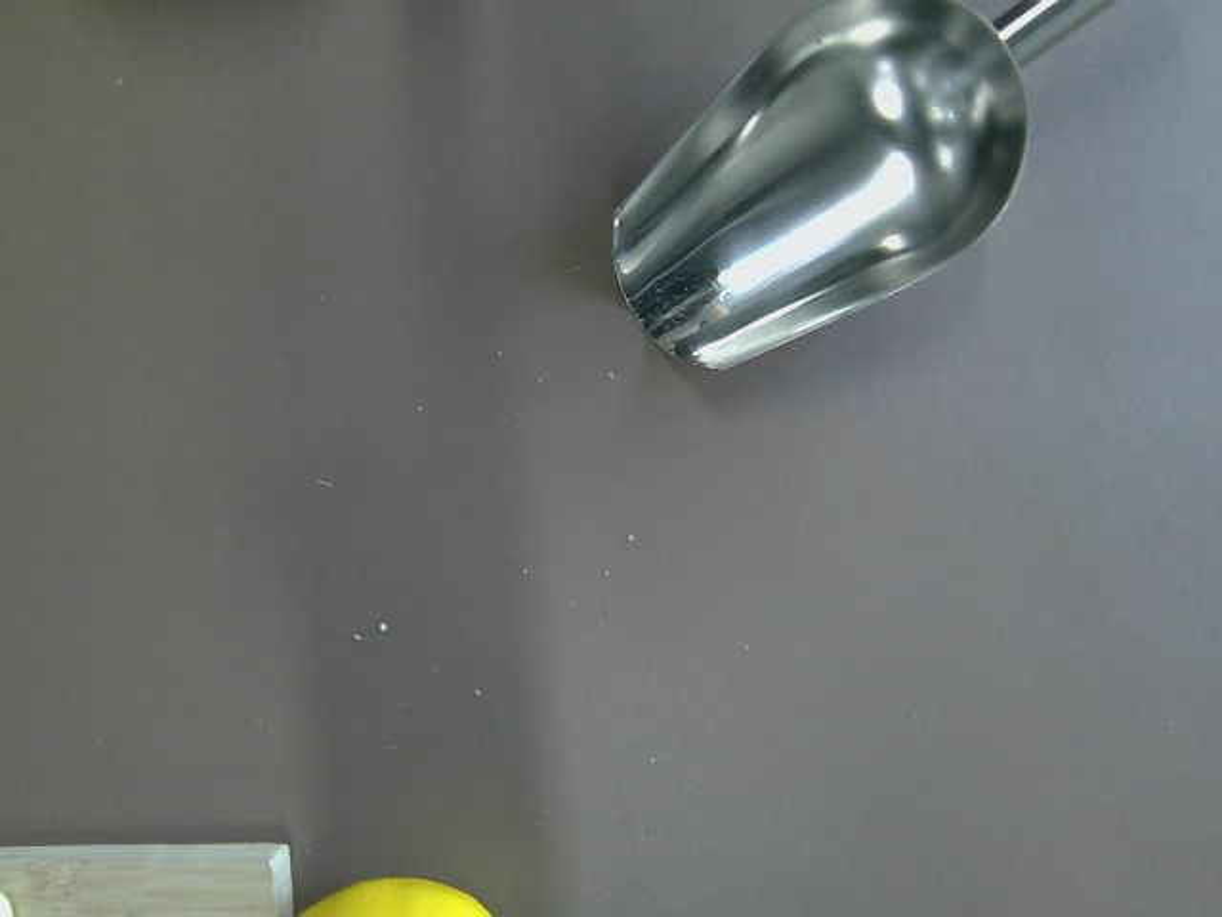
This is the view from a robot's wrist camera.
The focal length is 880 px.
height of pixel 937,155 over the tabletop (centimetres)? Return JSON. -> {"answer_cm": 2.7}
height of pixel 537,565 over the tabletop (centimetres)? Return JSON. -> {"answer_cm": 0.0}
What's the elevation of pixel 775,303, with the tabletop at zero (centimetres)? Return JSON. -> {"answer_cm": 1.8}
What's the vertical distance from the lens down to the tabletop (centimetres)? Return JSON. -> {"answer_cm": 34.0}
